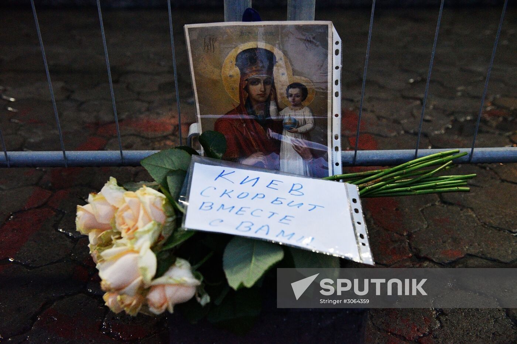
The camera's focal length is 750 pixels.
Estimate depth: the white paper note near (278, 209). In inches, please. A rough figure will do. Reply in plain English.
The camera is separated from the white paper note near (278, 209) by 37 in.
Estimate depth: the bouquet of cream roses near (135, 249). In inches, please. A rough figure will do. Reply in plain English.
The camera is separated from the bouquet of cream roses near (135, 249) by 34 in.
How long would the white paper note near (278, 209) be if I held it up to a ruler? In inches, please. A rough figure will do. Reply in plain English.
From one end to the other, the white paper note near (278, 209) is roughly 9 in.
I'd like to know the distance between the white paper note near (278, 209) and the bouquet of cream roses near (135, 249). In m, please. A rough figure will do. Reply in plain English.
The 3D distance between the white paper note near (278, 209) and the bouquet of cream roses near (135, 249) comes to 0.19 m.
